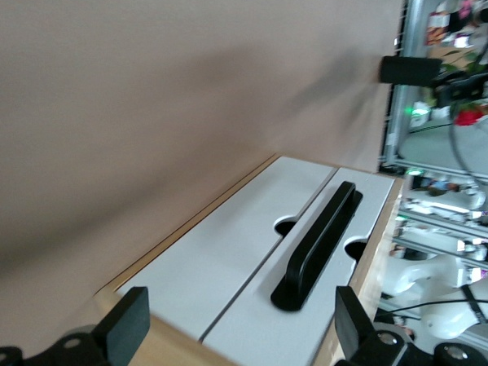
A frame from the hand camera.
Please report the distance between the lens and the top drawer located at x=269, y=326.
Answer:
10.1 inches
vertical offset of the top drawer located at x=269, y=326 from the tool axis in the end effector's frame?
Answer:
2.8 inches down
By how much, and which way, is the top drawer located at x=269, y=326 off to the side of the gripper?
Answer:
0.6 inches to the right
